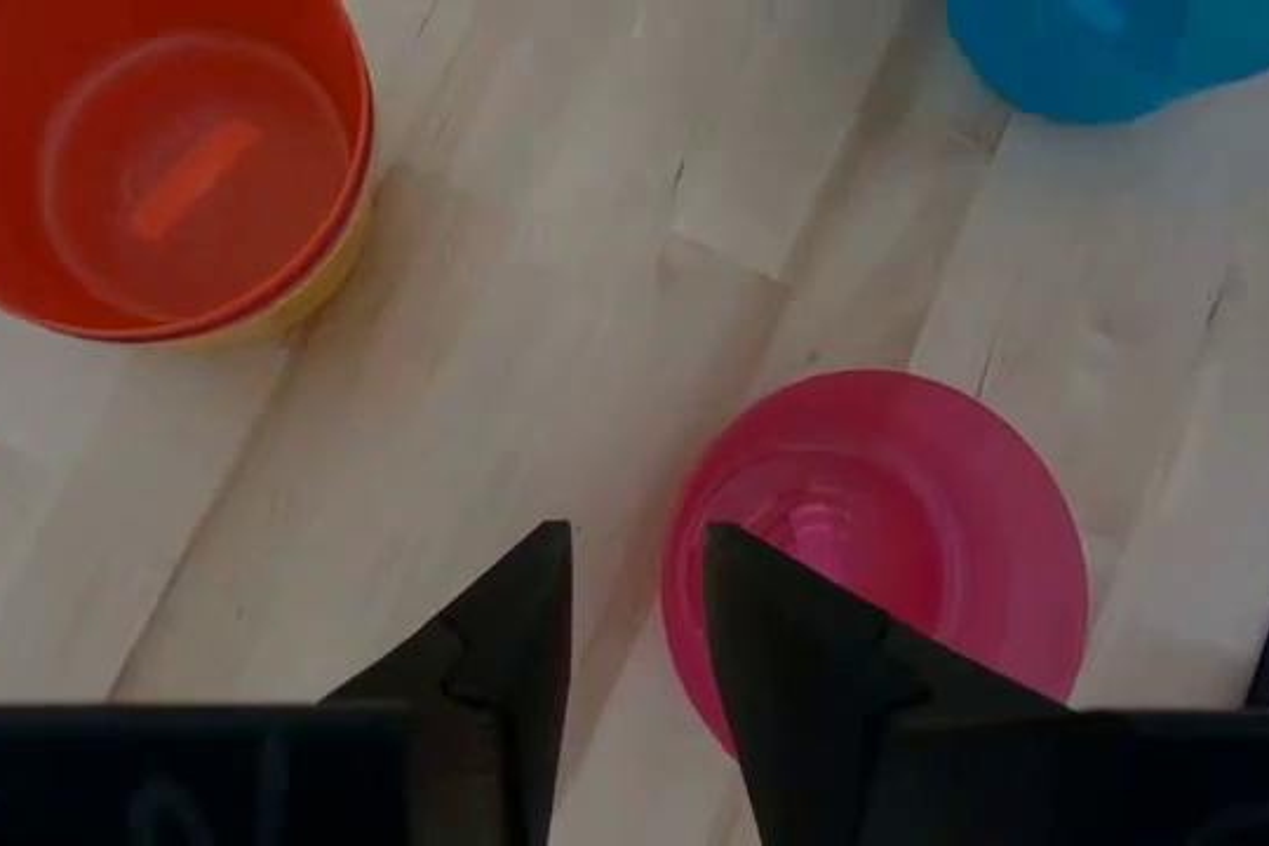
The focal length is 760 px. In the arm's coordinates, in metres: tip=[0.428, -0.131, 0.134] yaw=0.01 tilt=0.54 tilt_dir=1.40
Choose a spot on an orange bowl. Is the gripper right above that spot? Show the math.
Orange bowl: at (125, 139)
Going straight down, the gripper lands at: (563, 567)
Gap right in the image ≈ -0.137 m
Gap up in the image ≈ 0.129 m
Image right, in the arm's axes = (cos(yaw), sin(yaw)) = (cos(0.01), sin(0.01)) = (1.000, 0.010)
Image up, in the arm's axes = (-sin(yaw), cos(yaw)) = (-0.010, 1.000)
Move = gap right * image right + gap up * image up = -0.137 * (1.000, 0.010) + 0.129 * (-0.010, 1.000) = (-0.138, 0.128) m
New position = tip + move = (0.428, -0.131) + (-0.138, 0.128) = (0.290, -0.003) m
Length of the move = sqrt((-0.138)^2 + 0.128^2) = 0.188 m
Lined up (within 0.02 m)? 0.188 >= 0.02, so no
